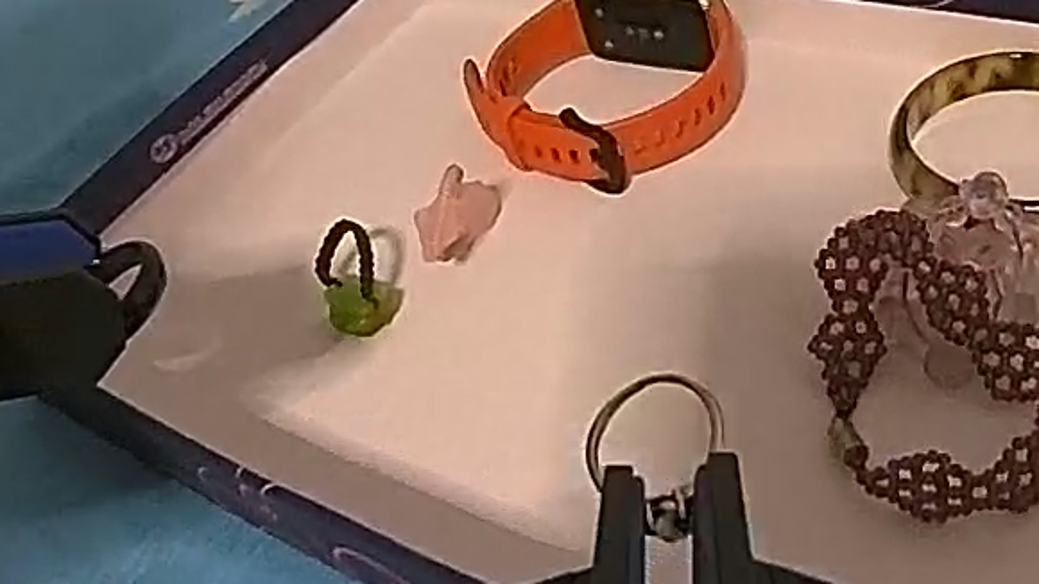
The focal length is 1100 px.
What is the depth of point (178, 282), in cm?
27.1
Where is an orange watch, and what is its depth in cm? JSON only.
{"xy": [676, 27], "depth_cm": 28.7}
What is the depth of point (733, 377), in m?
0.214
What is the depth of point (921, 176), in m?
0.235
